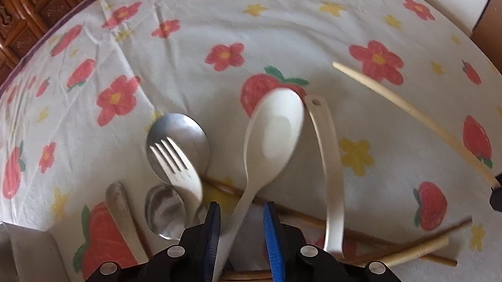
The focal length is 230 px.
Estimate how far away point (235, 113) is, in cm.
16.0
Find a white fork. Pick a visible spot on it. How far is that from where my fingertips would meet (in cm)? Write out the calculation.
Where the fingertips would meet: pixel (242, 211), depth ≈ 13.1 cm
White fork: pixel (178, 168), depth ≈ 13.2 cm
Forward = object depth - fingertip depth = 13.2 - 13.1 = 0.1 cm
Right of the fingertips ≈ -3.8 cm
Down from the fingertips ≈ -2.5 cm
Total distance = √(forward² + right² + down²) = √(0.1² + (-3.8)² + (-2.5)²) = 4.5 cm
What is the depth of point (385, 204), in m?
0.12
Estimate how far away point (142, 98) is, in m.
0.18
